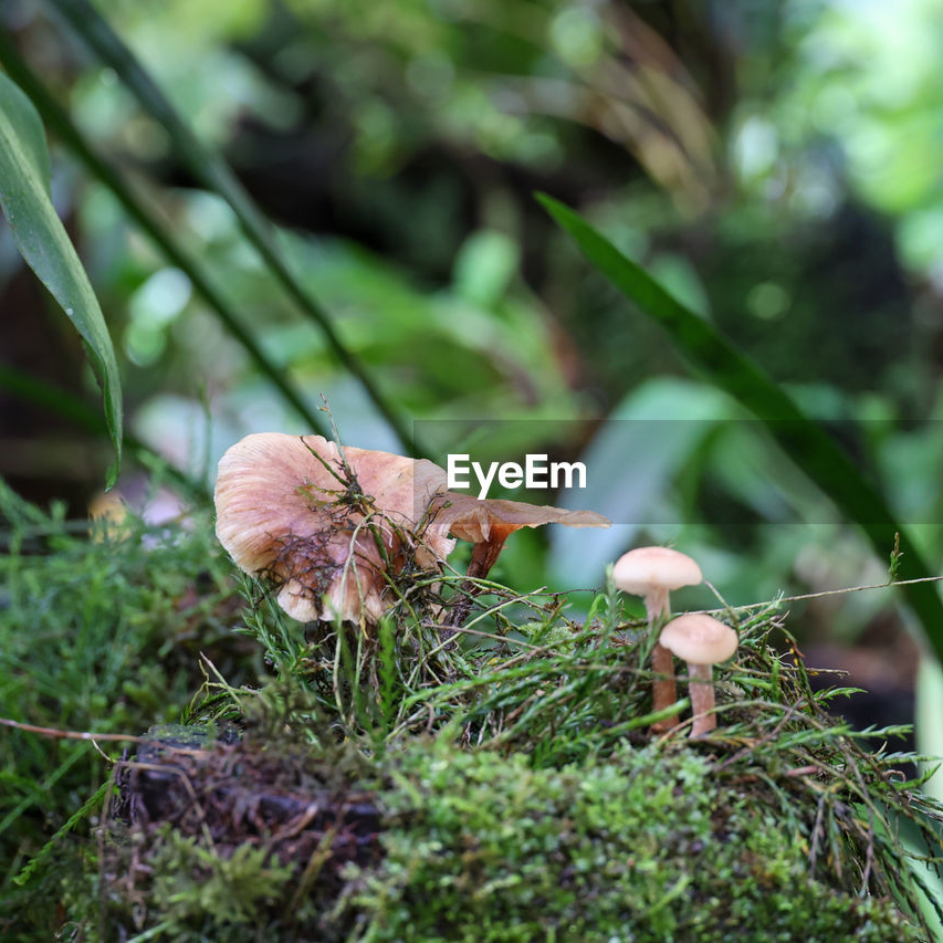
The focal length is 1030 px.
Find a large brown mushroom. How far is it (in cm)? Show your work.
Position in the image: (354, 520)
Opposite edges: (219, 514), (609, 525)
Size in the image = √((609 − 219)² + (525 − 514)²) = 390 px
Physical size ≈ 8.1 cm
Depth = focal length × physical size ÷ size in the image = 1030 × 8.1 ÷ 390 = 21.4 cm
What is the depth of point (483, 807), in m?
0.173
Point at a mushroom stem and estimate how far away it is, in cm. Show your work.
Position in the image: (660, 661)
Opposite edges: (656, 589), (664, 731)
Size in the image = √((664 − 656)² + (731 − 589)²) = 142 px
Physical size ≈ 2.7 cm
Depth = focal length × physical size ÷ size in the image = 1030 × 2.7 ÷ 142 = 19.6 cm
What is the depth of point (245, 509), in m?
0.202
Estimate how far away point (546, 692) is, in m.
0.199
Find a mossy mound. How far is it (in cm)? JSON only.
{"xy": [513, 785], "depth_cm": 17.7}
